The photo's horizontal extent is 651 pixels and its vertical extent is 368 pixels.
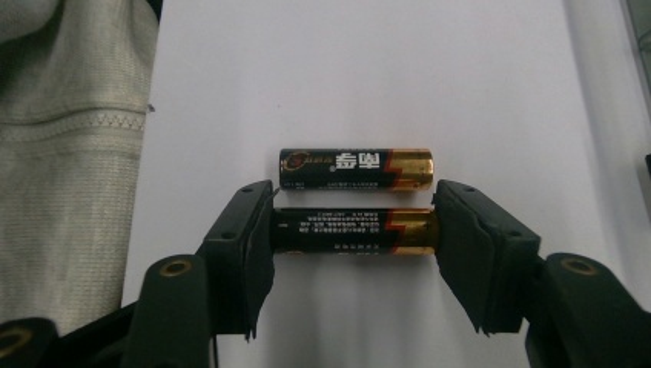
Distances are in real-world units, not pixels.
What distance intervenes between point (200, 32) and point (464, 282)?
131 mm

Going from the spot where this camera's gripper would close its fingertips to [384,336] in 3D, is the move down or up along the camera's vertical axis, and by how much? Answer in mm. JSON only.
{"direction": "down", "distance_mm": 43}

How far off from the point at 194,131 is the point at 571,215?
139 millimetres

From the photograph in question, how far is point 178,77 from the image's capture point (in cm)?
12.9

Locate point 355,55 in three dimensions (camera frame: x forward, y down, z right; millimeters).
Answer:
(131, -51, 12)

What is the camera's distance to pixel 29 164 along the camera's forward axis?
5.18 inches

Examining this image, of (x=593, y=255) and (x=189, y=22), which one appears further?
(x=189, y=22)

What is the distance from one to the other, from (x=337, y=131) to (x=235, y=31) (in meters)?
0.059

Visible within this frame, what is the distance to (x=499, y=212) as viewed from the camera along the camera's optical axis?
0.073m

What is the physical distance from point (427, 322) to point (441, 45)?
105mm

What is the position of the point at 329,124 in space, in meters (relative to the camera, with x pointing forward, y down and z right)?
(0.124, -0.022, 0.002)

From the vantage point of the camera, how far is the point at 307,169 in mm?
104

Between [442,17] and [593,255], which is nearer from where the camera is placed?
[593,255]

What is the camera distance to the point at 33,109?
0.140 metres

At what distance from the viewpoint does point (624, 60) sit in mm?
132

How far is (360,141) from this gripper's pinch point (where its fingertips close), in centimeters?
2.5

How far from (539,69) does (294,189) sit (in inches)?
4.25

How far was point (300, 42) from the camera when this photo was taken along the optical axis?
0.133 meters

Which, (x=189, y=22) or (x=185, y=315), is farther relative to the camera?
(x=189, y=22)

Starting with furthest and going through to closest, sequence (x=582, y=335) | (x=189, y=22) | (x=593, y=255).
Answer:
1. (x=189, y=22)
2. (x=593, y=255)
3. (x=582, y=335)

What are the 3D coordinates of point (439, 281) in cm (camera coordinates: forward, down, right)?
(11.2, 3.3, 3.8)

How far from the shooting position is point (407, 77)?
129 mm

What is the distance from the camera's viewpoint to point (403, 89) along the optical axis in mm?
128

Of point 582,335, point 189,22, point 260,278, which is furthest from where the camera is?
point 189,22

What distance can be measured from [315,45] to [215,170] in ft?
0.207

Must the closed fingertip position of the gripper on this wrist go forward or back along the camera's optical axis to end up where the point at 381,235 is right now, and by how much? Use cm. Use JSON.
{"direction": "back", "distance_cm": 2.7}

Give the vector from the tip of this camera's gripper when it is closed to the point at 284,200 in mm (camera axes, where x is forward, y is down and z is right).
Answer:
(5, -1, -23)
